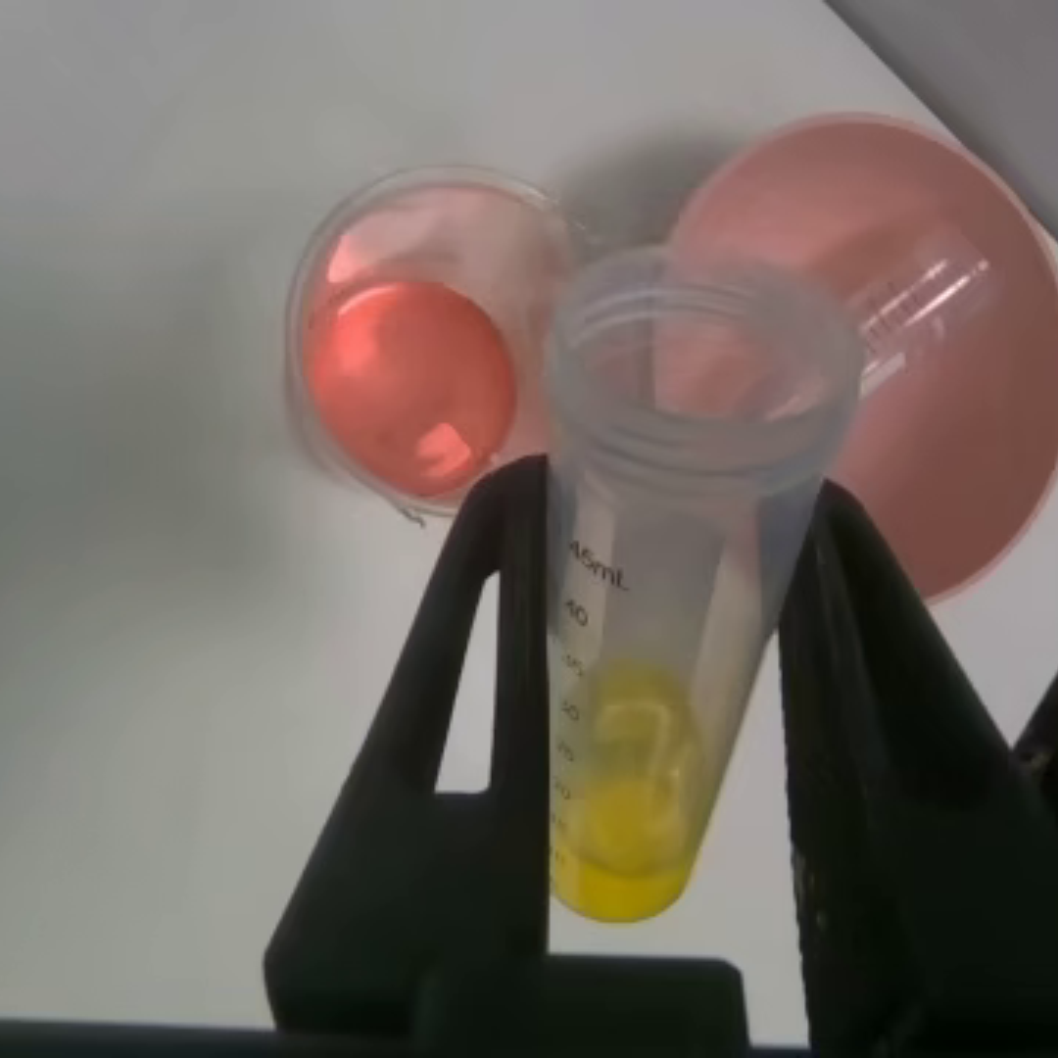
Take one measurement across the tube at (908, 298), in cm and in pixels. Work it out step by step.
True size ≈ 4.6 cm
Edges: (873, 238), (939, 352)
Size in pixels = sqrt((939 - 873)^2 + (352 - 238)^2) = 132 px
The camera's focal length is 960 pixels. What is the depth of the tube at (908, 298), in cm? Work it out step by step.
Distance from the camera = focal length * true size / size in pixels = 960 * 4.6 / 132 = 33.5 cm
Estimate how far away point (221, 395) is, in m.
0.300
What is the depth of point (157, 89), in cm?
29.1
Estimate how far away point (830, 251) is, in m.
0.330
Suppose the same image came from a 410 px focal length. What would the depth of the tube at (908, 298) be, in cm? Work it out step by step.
Distance from the camera = focal length * true size / size in pixels = 410 * 4.6 / 132 = 14.3 cm
